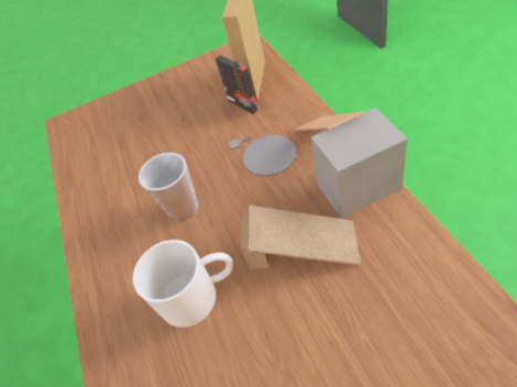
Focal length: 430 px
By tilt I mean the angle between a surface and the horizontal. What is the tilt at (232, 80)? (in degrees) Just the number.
90

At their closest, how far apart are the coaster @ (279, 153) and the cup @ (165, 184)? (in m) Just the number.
0.109

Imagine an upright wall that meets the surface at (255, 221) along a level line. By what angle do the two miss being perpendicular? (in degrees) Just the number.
25

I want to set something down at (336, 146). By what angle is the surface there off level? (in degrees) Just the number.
0

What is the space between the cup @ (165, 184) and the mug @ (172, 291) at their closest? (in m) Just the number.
0.090

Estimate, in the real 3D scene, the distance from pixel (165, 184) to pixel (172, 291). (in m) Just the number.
0.189

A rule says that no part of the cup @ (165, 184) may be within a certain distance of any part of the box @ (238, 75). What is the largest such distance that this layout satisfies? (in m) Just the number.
0.218

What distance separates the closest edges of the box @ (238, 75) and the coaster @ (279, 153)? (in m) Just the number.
0.077

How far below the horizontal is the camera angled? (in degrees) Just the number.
51

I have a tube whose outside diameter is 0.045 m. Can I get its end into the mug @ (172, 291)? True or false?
True

